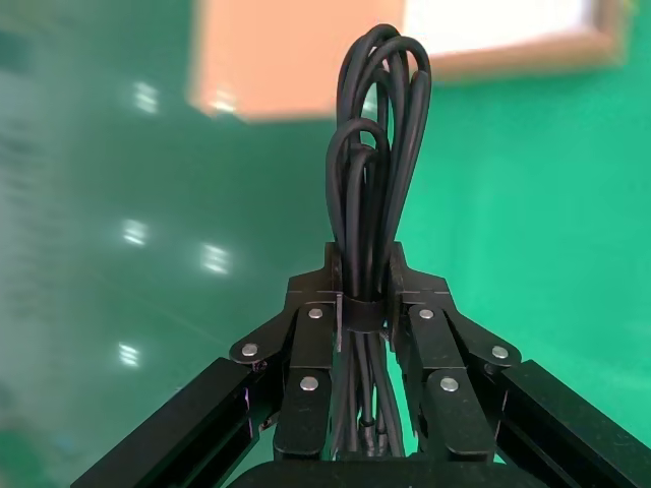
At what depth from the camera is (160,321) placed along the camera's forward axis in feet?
2.209

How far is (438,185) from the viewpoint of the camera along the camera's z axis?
37.9 cm

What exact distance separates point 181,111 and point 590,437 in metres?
0.597

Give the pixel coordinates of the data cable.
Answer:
(377, 172)

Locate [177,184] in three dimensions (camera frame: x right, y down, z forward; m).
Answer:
(-0.201, -0.081, 0.610)

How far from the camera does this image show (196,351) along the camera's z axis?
0.624 m

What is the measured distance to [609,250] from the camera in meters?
0.305

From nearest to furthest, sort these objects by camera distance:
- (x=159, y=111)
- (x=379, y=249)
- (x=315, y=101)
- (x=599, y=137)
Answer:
(x=379, y=249) < (x=599, y=137) < (x=315, y=101) < (x=159, y=111)

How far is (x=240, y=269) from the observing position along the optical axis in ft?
1.795

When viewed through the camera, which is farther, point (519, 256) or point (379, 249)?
point (519, 256)

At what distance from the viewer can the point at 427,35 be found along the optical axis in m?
0.367

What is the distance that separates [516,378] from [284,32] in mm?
425

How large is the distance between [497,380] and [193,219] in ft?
1.778

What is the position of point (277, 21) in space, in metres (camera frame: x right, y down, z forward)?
(-0.047, -0.220, 0.441)

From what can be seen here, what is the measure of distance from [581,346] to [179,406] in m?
0.322

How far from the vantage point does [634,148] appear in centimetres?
29.0

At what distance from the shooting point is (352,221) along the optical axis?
144 mm

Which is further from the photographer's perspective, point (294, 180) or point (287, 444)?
point (294, 180)
